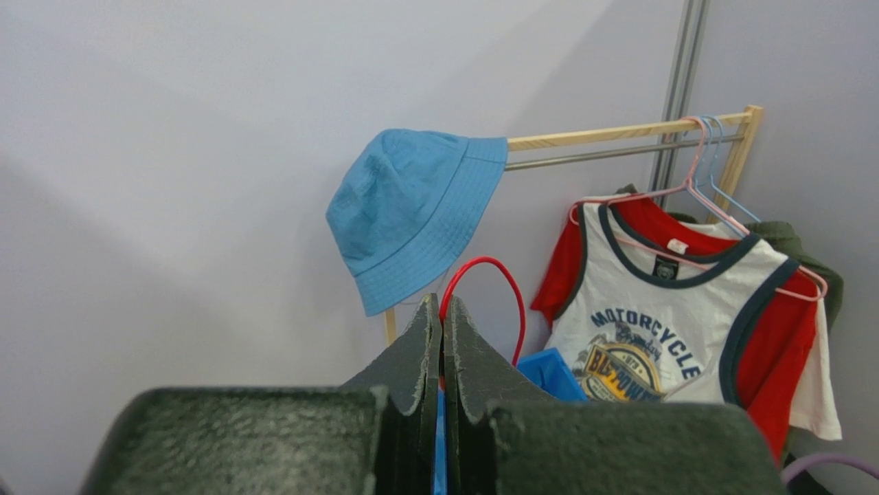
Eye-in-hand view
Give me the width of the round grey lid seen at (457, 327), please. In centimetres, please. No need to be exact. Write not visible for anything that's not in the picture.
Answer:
not visible
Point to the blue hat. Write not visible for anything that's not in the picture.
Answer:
(413, 212)
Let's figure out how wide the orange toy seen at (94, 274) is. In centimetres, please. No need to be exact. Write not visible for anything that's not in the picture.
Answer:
not visible
